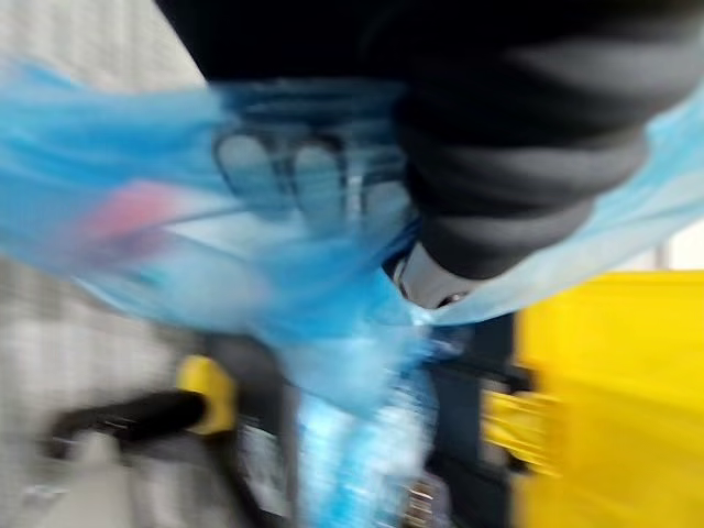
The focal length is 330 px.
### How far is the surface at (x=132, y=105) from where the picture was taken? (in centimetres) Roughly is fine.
Along the camera's viewing axis, the surface at (x=132, y=105) is 8 centimetres out.

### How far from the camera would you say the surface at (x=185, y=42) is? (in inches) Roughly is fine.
The depth of the surface at (x=185, y=42) is 3 inches.

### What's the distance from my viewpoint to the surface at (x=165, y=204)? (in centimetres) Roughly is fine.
The range from the camera to the surface at (x=165, y=204) is 11 centimetres.

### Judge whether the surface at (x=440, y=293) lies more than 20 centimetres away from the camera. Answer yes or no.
No

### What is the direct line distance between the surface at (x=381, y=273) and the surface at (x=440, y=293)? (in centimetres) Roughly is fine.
Measured point to point, the surface at (x=381, y=273) and the surface at (x=440, y=293) are 3 centimetres apart.

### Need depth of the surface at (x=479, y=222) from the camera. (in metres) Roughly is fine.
The depth of the surface at (x=479, y=222) is 0.06 metres.

